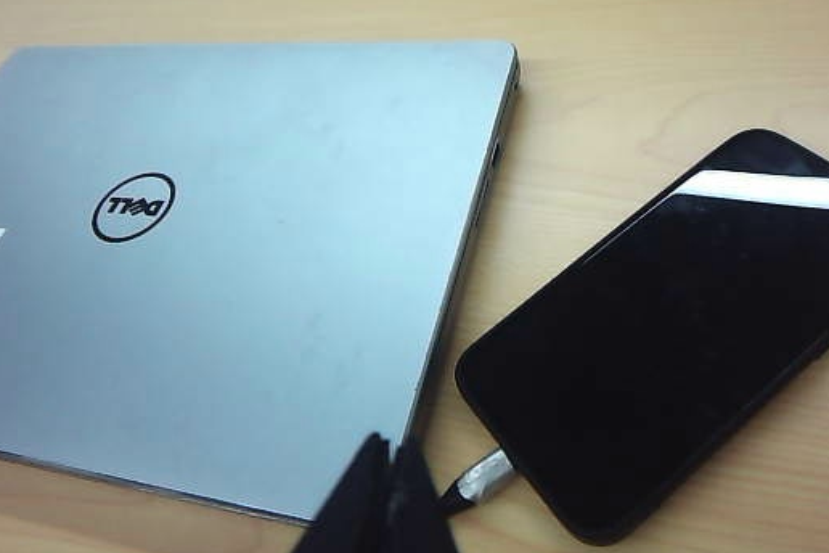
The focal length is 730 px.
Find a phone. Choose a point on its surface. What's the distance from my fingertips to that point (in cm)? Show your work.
Where the fingertips would meet: pixel (395, 467), depth ≈ 9.6 cm
Phone: pixel (696, 320), depth ≈ 25.1 cm
Forward = object depth − fingertip depth = 25.1 − 9.6 = 15.5 cm
Right of the fingertips ≈ 8.9 cm
Down from the fingertips ≈ 1.0 cm
Straight-line distance = √(forward² + right² + down²) = √(15.5² + 8.9² + 1.0²) = 17.9 cm
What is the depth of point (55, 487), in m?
0.277
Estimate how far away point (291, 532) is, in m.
0.247
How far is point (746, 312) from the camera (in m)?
0.249
